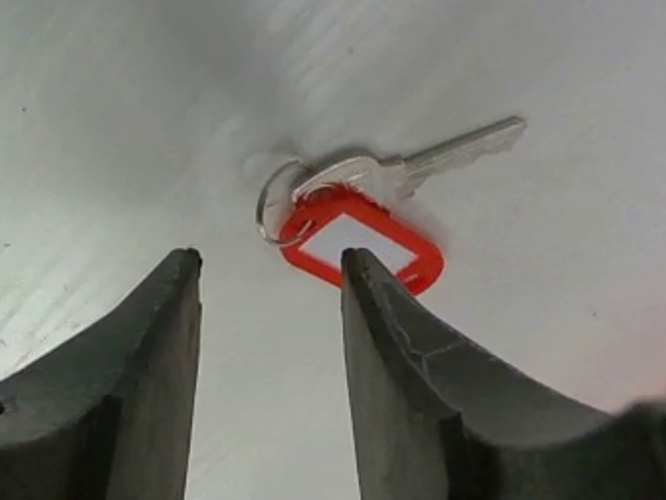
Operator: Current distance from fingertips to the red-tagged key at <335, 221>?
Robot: 2.6 centimetres.
